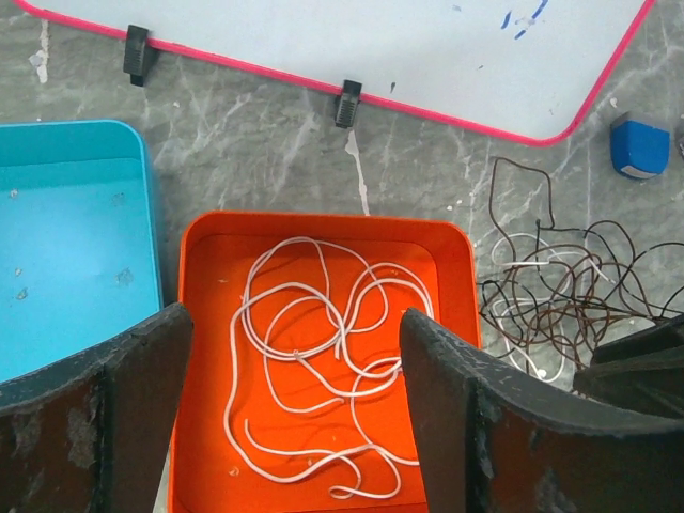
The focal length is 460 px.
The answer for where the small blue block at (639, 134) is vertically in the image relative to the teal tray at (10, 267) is up.
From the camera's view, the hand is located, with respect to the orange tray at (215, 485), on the right.
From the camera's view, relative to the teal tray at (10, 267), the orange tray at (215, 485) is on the right.
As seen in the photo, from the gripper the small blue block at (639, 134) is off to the right.
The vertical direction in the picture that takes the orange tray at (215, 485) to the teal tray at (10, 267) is up.
